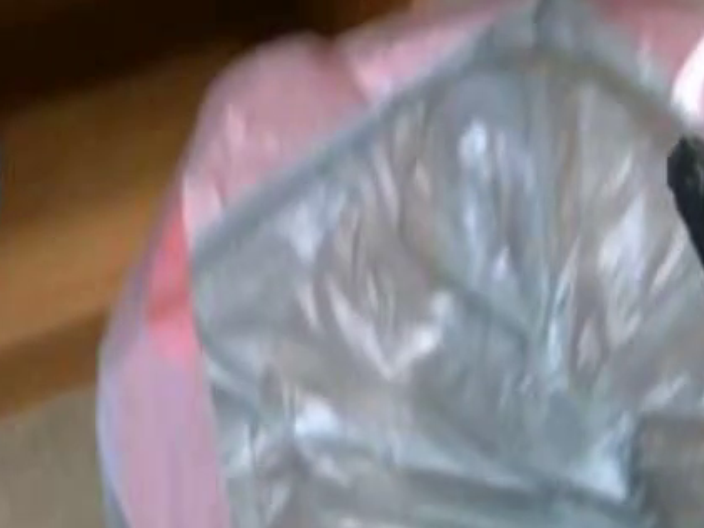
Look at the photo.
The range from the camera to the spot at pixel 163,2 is 73.8 centimetres.
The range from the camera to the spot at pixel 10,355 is 53.4 centimetres.
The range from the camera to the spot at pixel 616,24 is 30.3 centimetres.
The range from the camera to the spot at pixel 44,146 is 62.9 centimetres.
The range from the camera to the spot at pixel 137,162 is 62.4 centimetres.
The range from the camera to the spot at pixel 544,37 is 30.5 centimetres.
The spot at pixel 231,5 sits 73.7 centimetres from the camera.
